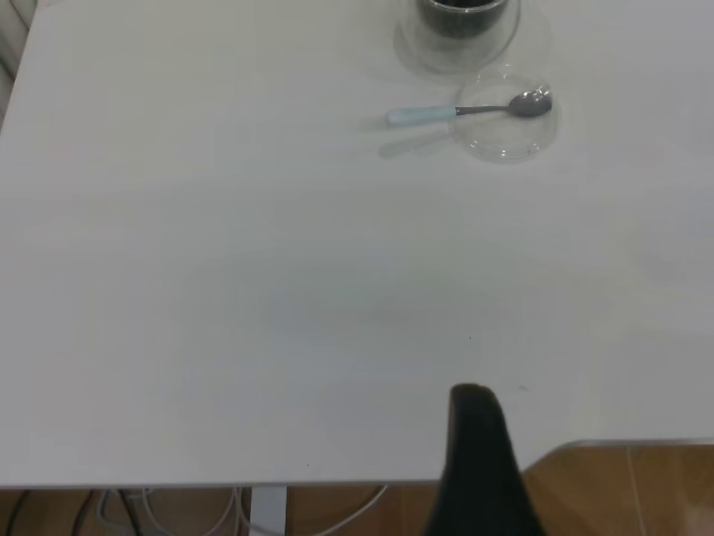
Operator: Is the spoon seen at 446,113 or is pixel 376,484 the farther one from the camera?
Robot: spoon seen at 446,113
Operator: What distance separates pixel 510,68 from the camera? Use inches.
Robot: 23
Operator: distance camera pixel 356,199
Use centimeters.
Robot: 54
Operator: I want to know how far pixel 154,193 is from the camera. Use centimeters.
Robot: 55
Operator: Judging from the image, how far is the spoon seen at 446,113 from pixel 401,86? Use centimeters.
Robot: 5
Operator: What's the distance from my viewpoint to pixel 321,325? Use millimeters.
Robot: 496
